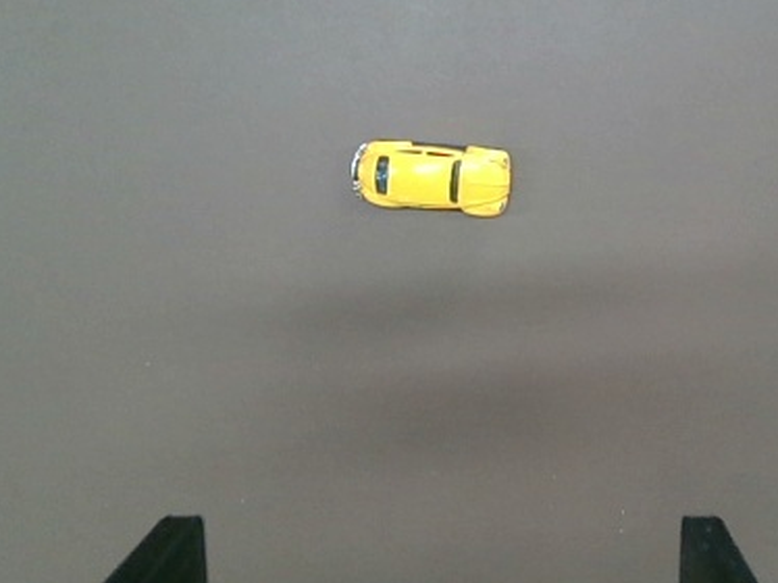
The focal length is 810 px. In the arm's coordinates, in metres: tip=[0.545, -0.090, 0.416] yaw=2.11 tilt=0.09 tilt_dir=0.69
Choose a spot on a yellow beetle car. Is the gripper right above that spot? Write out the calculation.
Yellow beetle car: at (396, 175)
Going straight down, the gripper lands at: (475, 215)
Offset right in the picture ≈ -0.052 m
Offset up in the picture ≈ 0.031 m
Picture right, in the arm's axes = (cos(yaw), sin(yaw)) = (cos(2.11), sin(2.11)) = (-0.513, 0.858)
Picture up, in the arm's axes = (-sin(yaw), cos(yaw)) = (-0.858, -0.513)
Move = offset right × picture right + offset up × picture up = -0.052 × (-0.513, 0.858) + 0.031 × (-0.858, -0.513) = (0.000, -0.061) m
Goal = tip + move = (0.545, -0.090) + (0.000, -0.061) = (0.545, -0.151) m
Length of the move = √(0.000² + (-0.061)²) = 0.061 m
Lined up (within 0.02 m)? 0.061 ≥ 0.02, so no
